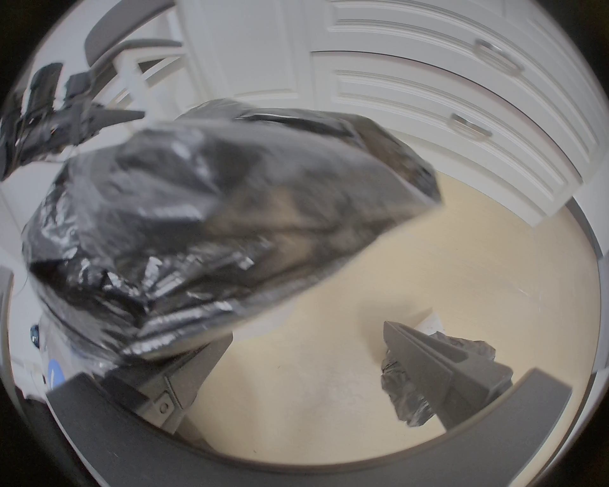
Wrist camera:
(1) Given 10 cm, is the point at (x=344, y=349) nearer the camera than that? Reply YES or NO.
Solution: NO.
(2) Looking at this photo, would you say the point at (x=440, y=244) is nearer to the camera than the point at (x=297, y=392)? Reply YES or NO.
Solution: NO.
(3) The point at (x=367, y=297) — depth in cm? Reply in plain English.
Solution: The distance between the camera and the point at (x=367, y=297) comes out to 26.2 cm.
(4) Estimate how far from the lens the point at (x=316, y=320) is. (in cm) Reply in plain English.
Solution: Judging by eye, the point at (x=316, y=320) is 25.7 cm from the camera.
